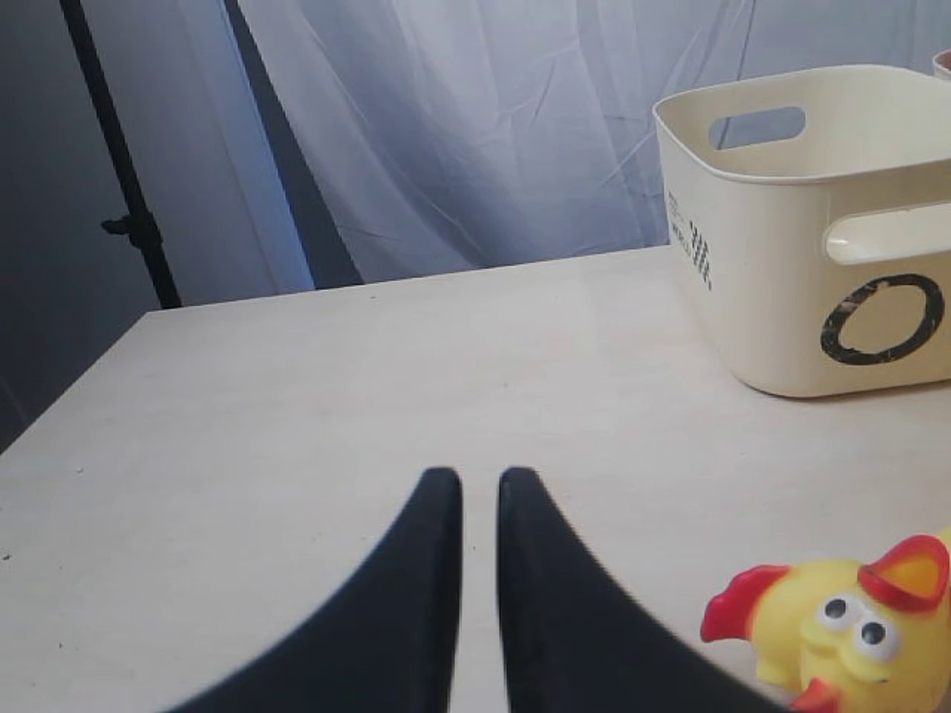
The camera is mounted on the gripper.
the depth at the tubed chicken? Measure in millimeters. 231 millimeters
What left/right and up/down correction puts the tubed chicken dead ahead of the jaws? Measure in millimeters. Right 116 millimeters, down 100 millimeters
